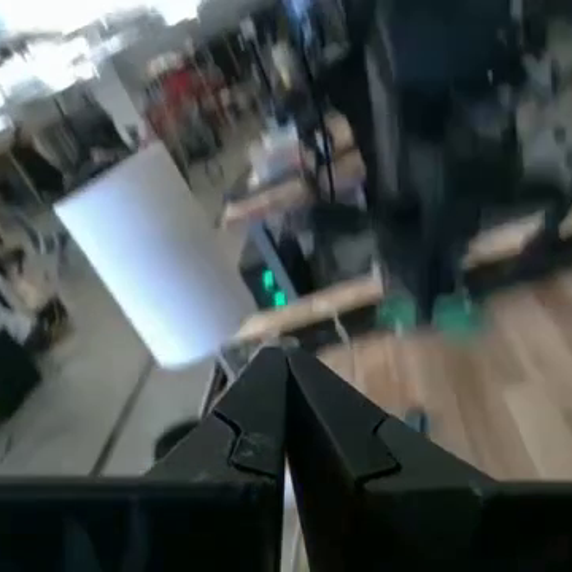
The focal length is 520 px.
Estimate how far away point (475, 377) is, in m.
0.648
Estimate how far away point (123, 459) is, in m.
2.468
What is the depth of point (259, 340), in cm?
94.3
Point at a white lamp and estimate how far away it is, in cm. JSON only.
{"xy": [135, 221], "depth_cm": 58.6}
